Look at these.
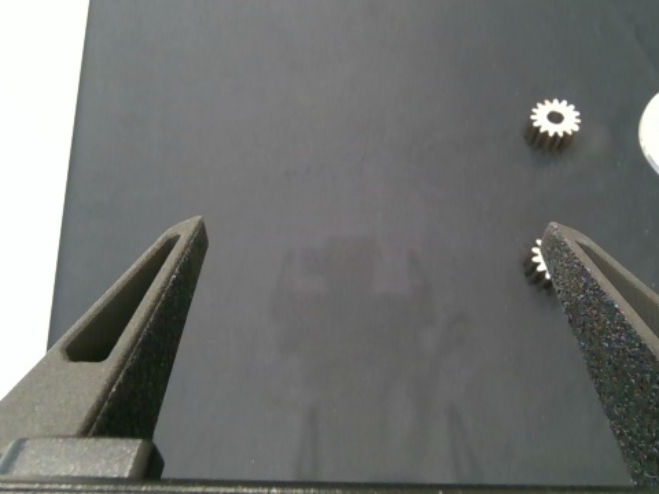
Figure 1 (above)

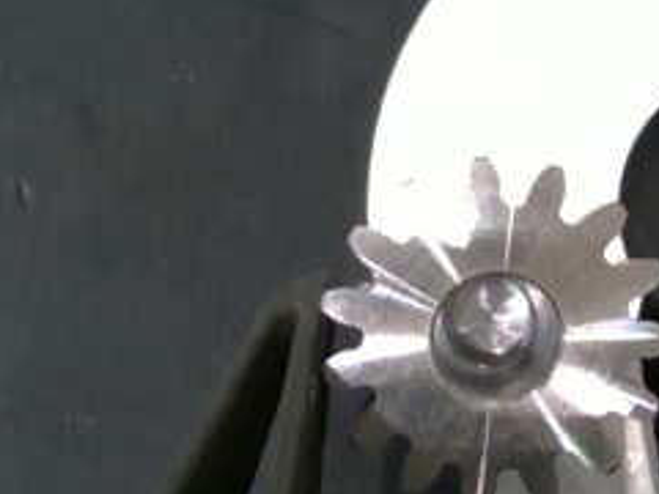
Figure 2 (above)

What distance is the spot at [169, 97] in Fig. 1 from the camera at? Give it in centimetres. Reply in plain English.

Around 48.1 cm.

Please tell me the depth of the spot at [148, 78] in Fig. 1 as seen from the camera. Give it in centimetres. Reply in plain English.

49.7 cm or so.

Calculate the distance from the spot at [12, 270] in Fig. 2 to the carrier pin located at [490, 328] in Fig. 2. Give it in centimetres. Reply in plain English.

9.9 cm

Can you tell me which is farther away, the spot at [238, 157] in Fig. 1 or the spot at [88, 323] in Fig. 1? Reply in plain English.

The farther one is the spot at [238, 157] in Fig. 1.

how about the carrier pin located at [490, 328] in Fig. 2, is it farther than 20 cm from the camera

no

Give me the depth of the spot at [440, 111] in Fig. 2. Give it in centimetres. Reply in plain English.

Its depth is about 15.9 cm.

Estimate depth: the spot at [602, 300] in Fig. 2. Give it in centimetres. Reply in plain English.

Somewhere near 10.3 cm.

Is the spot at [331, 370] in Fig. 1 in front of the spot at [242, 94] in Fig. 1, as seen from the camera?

yes

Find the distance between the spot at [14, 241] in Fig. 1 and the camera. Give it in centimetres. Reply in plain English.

I'd say 42.6 cm.

